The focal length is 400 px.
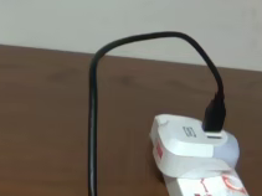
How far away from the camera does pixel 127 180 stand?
0.373 m

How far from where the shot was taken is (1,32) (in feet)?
1.935

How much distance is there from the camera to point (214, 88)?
0.574 meters

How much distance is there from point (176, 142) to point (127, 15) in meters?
0.308

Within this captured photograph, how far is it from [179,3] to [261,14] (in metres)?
0.126

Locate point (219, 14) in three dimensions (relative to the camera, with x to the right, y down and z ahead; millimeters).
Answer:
(127, -124, 627)

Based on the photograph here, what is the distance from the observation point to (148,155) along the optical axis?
1.357 ft

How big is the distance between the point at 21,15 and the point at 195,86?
27.0cm

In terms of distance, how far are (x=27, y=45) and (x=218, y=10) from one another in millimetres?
288

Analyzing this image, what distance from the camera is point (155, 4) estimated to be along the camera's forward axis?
605mm

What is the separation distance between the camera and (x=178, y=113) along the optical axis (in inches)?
19.62

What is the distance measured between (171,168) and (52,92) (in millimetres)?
204

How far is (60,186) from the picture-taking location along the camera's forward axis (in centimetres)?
34.9

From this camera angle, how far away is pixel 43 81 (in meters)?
0.514

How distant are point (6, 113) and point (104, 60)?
20.8 cm

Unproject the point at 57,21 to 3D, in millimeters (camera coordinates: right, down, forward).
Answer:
(-111, -114, 596)

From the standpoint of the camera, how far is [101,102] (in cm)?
49.2

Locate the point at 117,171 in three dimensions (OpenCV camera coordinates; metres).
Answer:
(-0.014, 0.070, 0.381)
